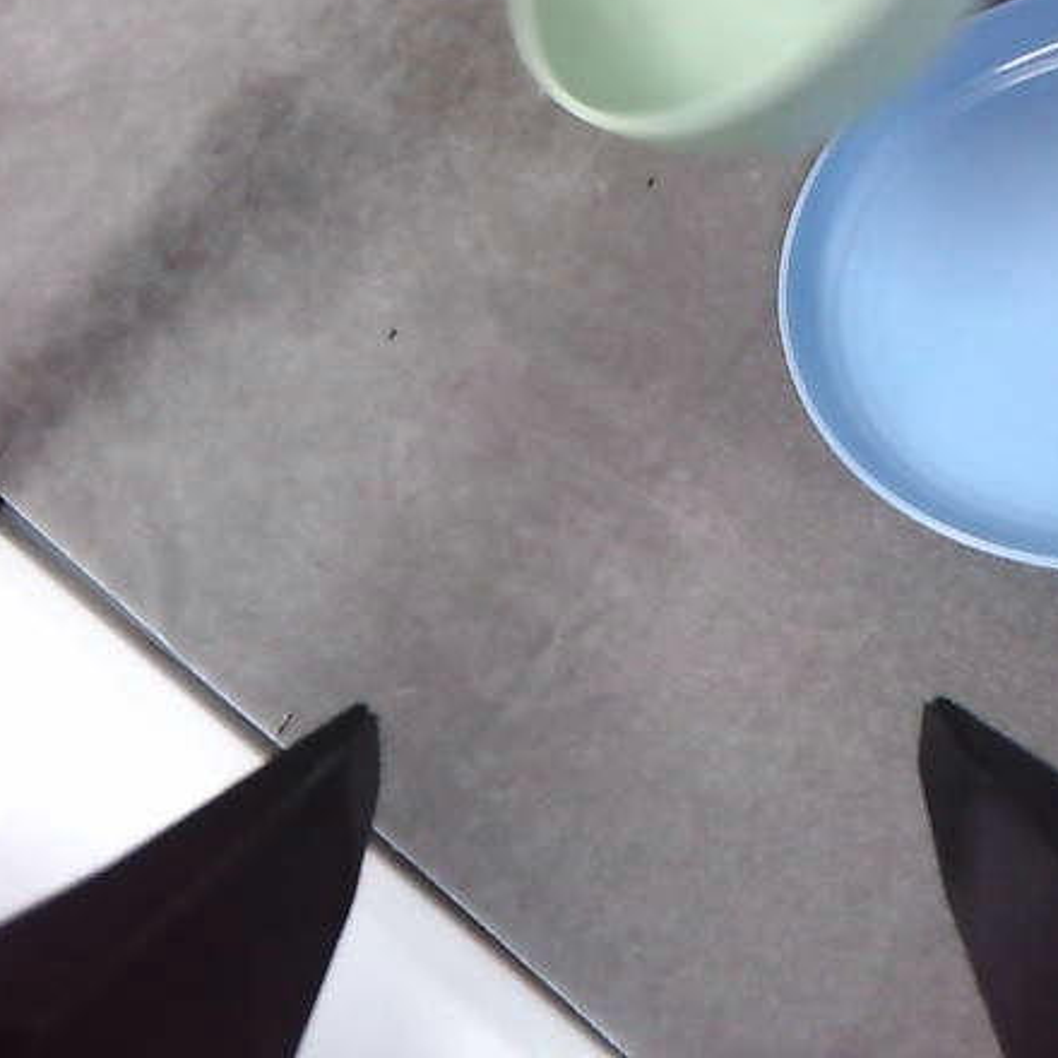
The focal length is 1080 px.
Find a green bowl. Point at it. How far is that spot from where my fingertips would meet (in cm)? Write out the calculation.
Where the fingertips would meet: pixel (655, 738), depth ~ 12.3 cm
Green bowl: pixel (684, 25), depth ~ 36.1 cm
Ahead = object depth - fingertip depth = 36.1 - 12.3 = 23.8 cm
Right of the fingertips ~ 1.1 cm
Down from the fingertips ~ -18.0 cm
Distance = sqrt(ahead**2 + right**2 + down**2) = sqrt(23.8**2 + 1.1**2 + (-18.0)**2) = 29.9 cm
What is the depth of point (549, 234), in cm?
43.4
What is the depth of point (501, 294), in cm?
43.2
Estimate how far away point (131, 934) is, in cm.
7.7
